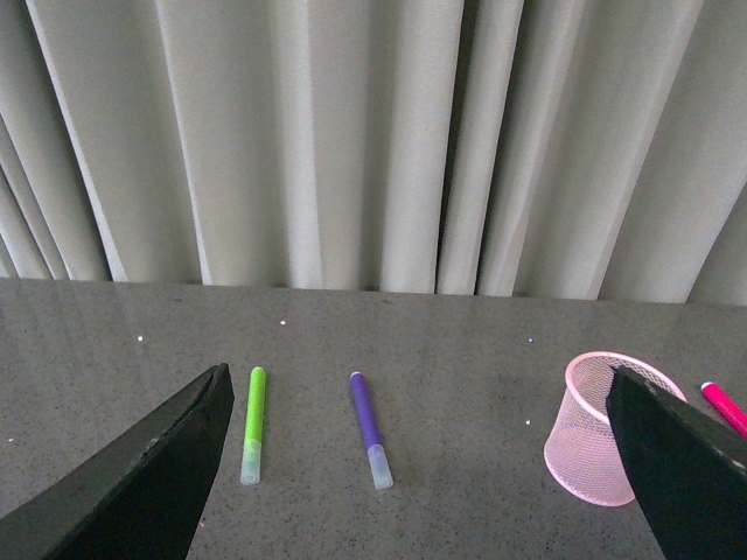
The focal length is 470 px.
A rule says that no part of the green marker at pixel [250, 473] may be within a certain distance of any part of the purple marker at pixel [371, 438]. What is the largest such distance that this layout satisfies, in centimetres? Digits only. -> 8.8
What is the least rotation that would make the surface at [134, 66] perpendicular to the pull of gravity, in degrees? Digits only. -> 85
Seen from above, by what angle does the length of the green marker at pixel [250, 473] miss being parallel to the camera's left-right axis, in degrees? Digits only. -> 82
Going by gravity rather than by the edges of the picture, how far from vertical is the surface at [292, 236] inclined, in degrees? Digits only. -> 3
